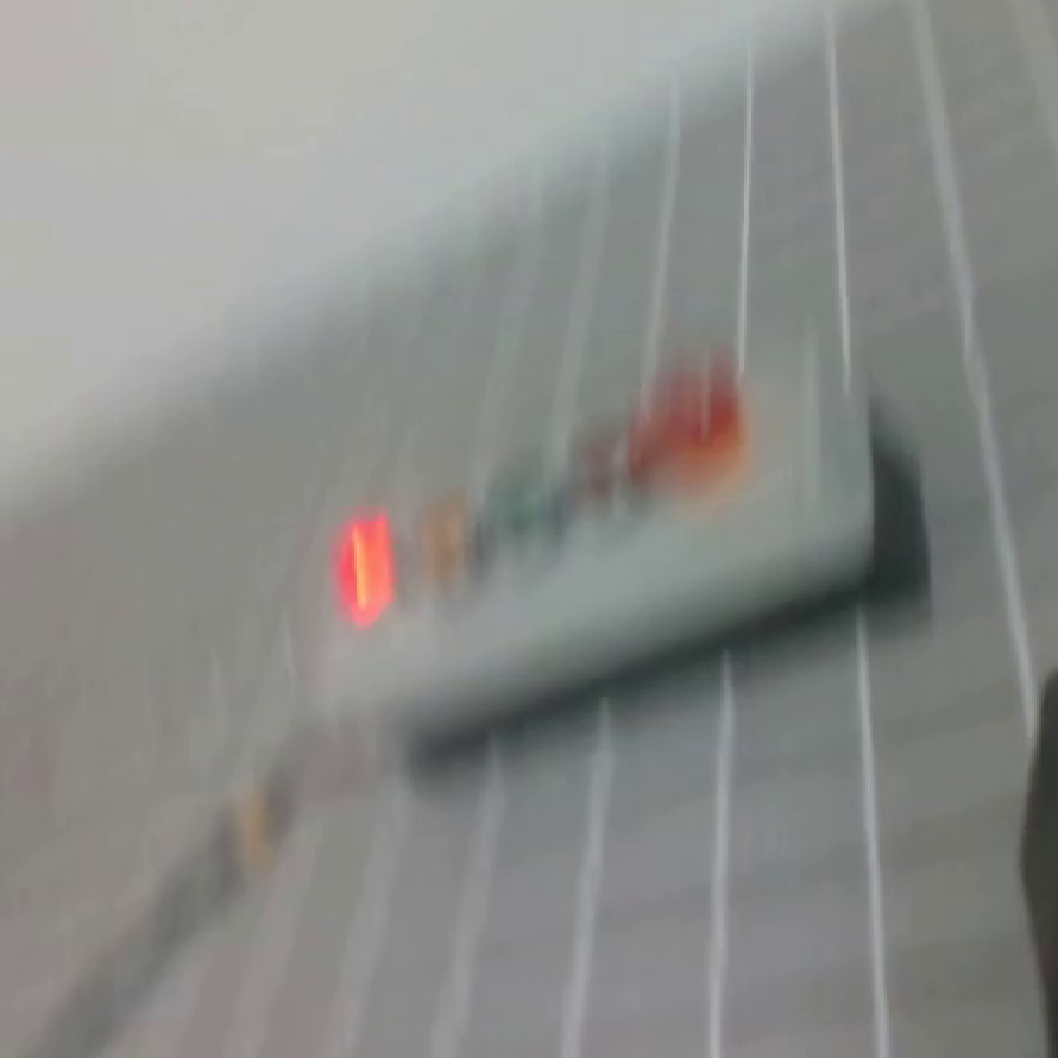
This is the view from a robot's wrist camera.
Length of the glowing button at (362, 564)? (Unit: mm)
around 41 millimeters
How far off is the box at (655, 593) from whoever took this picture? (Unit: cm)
around 43.6 centimeters
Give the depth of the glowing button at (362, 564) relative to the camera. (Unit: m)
around 0.487 meters
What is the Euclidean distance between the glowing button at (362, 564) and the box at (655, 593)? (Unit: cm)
around 11.0 centimeters
